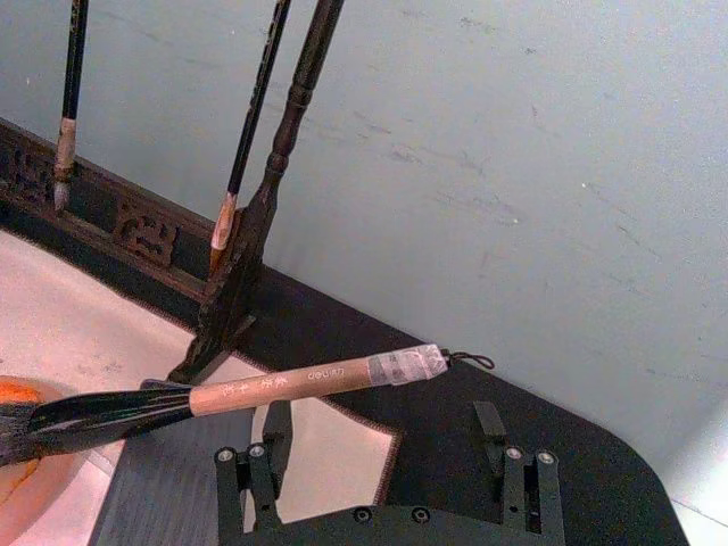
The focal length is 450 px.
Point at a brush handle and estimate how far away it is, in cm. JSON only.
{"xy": [403, 366], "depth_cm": 19.2}
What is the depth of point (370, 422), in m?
0.336
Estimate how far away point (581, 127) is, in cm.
36.8
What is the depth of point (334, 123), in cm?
42.5
